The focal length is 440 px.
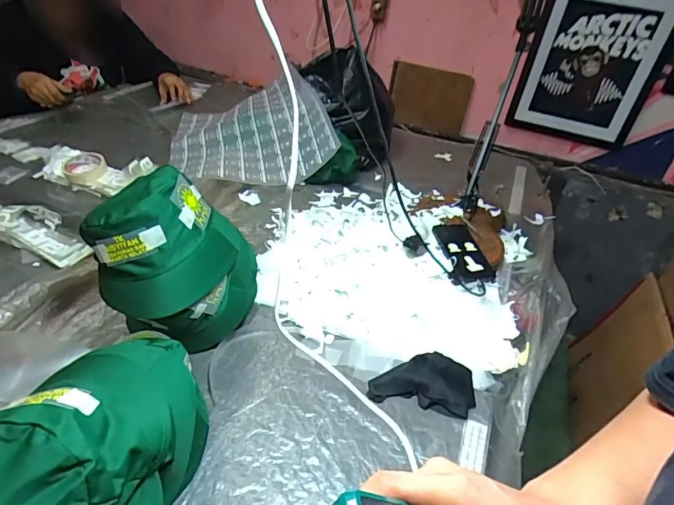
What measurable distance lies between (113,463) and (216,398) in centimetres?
25.1

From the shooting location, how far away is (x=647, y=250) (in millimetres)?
1641

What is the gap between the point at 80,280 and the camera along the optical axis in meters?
0.732

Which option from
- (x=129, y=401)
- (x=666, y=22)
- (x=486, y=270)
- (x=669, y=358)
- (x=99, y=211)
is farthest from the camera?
(x=666, y=22)

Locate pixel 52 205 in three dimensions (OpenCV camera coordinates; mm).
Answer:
(-640, -105, 991)

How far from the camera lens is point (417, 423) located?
63.3 cm

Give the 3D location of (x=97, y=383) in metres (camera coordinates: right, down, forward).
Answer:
(-0.240, 0.131, 0.440)

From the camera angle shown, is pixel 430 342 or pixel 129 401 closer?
pixel 129 401

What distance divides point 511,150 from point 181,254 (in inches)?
57.49

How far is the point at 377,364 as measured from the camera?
70.6 cm

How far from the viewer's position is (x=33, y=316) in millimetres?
676

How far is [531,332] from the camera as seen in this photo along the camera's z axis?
0.785 m

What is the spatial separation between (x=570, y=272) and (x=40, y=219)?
5.739 ft

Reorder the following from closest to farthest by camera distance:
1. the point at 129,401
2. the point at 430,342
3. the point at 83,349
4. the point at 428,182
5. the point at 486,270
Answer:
the point at 129,401 → the point at 83,349 → the point at 430,342 → the point at 486,270 → the point at 428,182

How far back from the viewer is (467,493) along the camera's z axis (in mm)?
241

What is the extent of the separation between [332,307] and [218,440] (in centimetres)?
28.7

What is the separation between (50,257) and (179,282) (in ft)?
1.337

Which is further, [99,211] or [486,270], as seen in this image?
[486,270]

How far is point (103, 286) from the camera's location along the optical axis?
1.918 ft

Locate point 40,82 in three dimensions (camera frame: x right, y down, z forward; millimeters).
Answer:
(-859, -492, 1275)

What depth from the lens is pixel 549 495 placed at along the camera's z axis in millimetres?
287

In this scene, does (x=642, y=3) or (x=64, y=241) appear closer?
(x=64, y=241)

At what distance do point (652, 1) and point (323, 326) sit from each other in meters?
1.492
